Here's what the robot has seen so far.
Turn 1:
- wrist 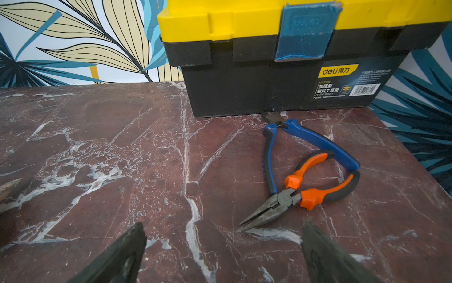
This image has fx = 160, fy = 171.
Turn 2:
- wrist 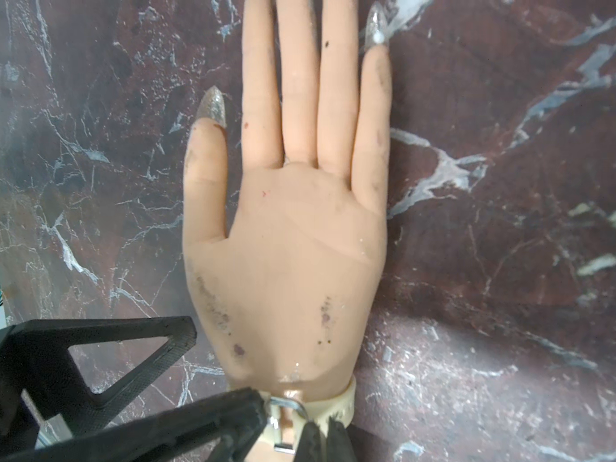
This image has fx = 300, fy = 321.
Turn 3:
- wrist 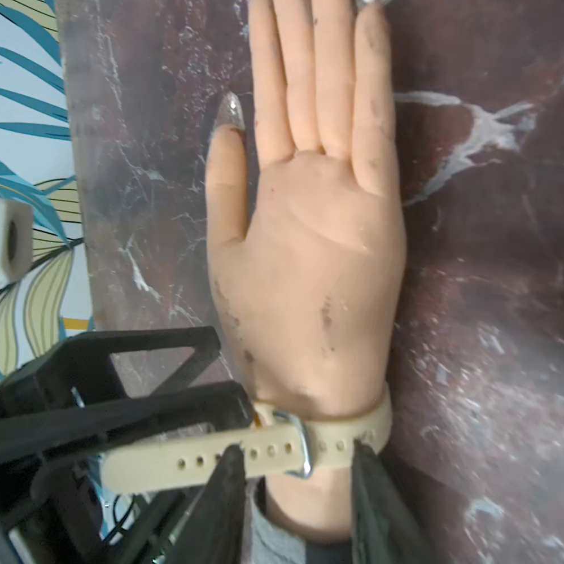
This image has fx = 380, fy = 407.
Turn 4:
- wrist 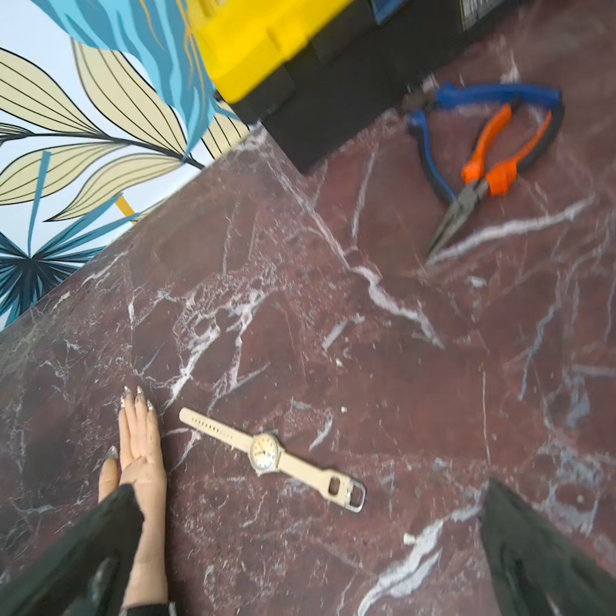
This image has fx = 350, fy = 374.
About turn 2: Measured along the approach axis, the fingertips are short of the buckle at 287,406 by 2 centimeters.
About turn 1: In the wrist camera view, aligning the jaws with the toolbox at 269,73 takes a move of 7 centimeters right and 6 centimeters up.
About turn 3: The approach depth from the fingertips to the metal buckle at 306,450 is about 2 centimeters.
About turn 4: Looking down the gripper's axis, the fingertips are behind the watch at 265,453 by 17 centimeters.
